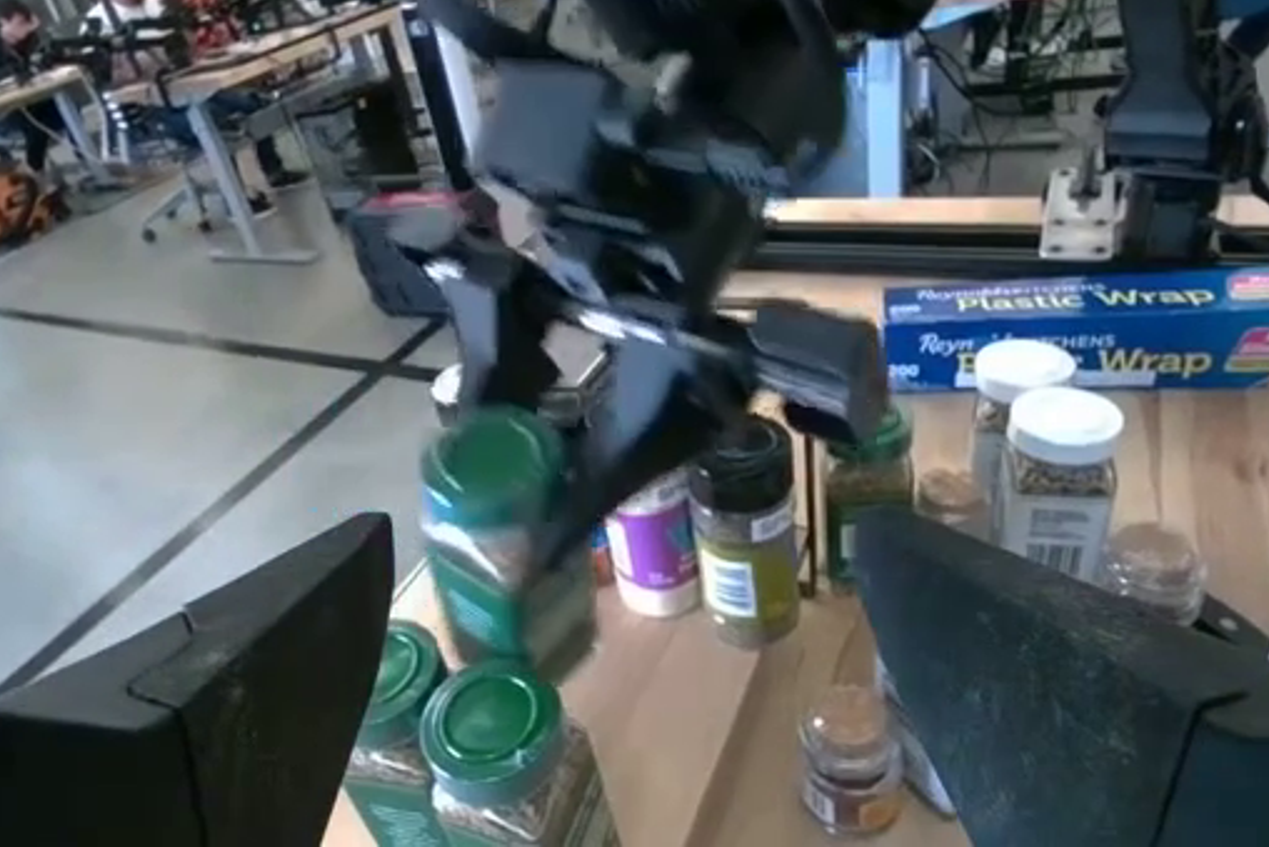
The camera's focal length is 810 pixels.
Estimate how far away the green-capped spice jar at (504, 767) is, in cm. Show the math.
Physical span ~ 4.9 cm
Edges: (436, 786), (588, 744)
Span in pixels = sqrt((588 - 436)**2 + (786 - 744)**2) = 158 px
Depth = focal length * physical span / span in pixels = 810 * 4.9 / 158 = 25.1 cm
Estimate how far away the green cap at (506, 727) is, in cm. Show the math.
Physical span ~ 4.2 cm
Edges: (431, 762), (560, 702)
Span in pixels = sqrt((560 - 431)**2 + (762 - 702)**2) = 142 px
Depth = focal length * physical span / span in pixels = 810 * 4.2 / 142 = 24.0 cm
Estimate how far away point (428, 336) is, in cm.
271.7
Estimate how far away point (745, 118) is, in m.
0.226
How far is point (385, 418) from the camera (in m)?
2.323
